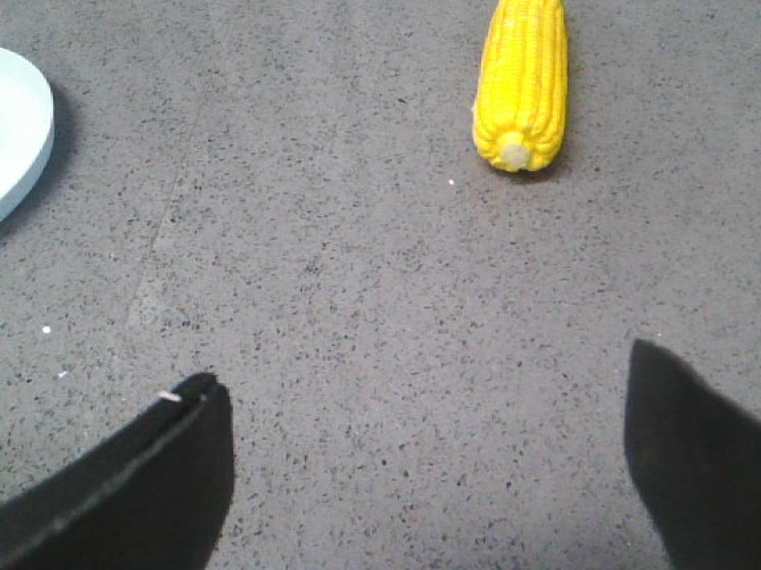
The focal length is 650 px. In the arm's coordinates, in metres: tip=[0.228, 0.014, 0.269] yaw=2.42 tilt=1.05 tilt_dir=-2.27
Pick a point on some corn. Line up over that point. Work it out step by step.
Corn: at (520, 105)
Where the gripper would land: below the image
Offset right in the image: about 0.044 m
Offset up in the image: about 0.220 m
Image right, in the arm's axes = (cos(yaw), sin(yaw)) = (cos(2.42), sin(2.42)) = (-0.751, 0.661)
Image up, in the arm's axes = (-sin(yaw), cos(yaw)) = (-0.661, -0.751)
Move = offset right * image right + offset up * image up = 0.044 * (-0.751, 0.661) + 0.220 * (-0.661, -0.751) = (-0.178, -0.136) m
Target = tip + move = (0.228, 0.014) + (-0.178, -0.136) = (0.050, -0.122) m
Length of the move = sqrt((-0.178)^2 + (-0.136)^2) = 0.224 m
Lined up to begin with (within 0.02 m)? 0.224 >= 0.02, so no
